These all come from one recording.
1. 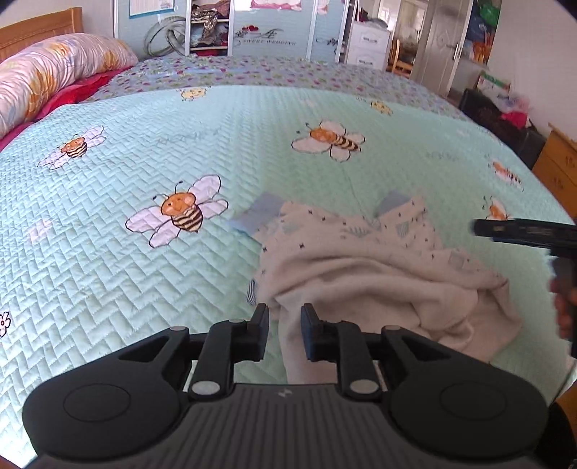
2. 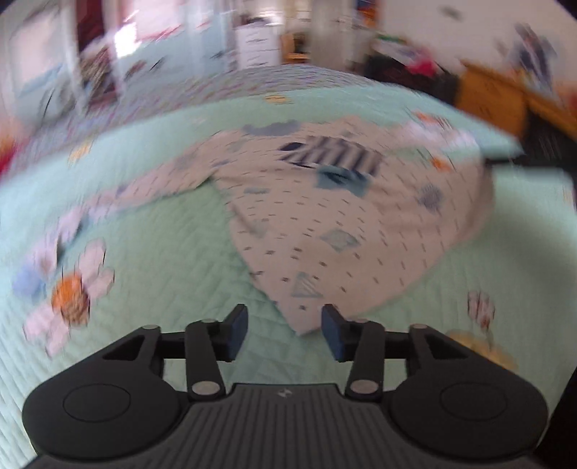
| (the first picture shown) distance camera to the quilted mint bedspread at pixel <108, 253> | 27 cm. |
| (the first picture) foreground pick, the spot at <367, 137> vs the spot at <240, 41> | The spot at <367, 137>. |
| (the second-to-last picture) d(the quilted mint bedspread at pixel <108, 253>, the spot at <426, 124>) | 89 cm. |
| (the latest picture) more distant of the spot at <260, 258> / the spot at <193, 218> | The spot at <193, 218>. |
